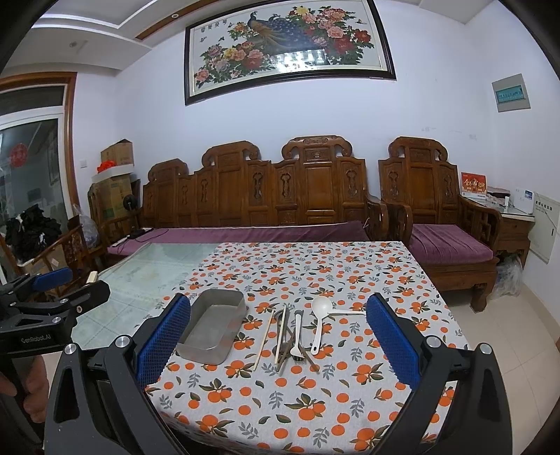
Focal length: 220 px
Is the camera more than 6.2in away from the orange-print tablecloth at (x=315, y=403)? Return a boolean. True
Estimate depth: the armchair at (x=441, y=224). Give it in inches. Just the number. 50.9
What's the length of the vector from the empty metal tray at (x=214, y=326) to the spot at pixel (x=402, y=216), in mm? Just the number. 973
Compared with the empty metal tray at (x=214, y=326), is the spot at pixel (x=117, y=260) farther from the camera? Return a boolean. True
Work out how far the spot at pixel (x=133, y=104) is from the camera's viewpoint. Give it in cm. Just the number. 170.2
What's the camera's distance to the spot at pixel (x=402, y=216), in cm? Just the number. 96.0
